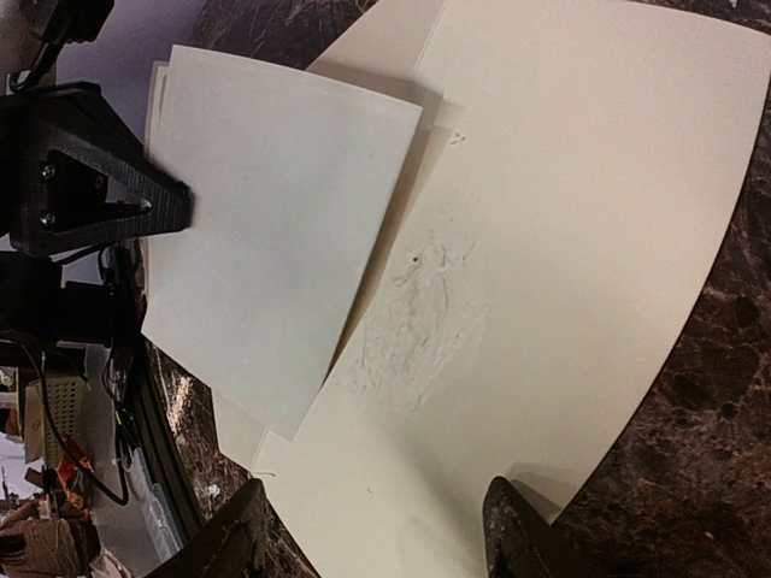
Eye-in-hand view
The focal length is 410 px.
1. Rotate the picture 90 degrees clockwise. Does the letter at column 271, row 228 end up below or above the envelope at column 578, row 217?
above
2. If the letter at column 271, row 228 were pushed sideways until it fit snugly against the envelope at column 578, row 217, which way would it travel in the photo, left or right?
right
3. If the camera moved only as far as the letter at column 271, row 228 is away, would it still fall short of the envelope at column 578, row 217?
no
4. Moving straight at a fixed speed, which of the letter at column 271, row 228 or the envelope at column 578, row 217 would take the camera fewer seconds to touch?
the envelope
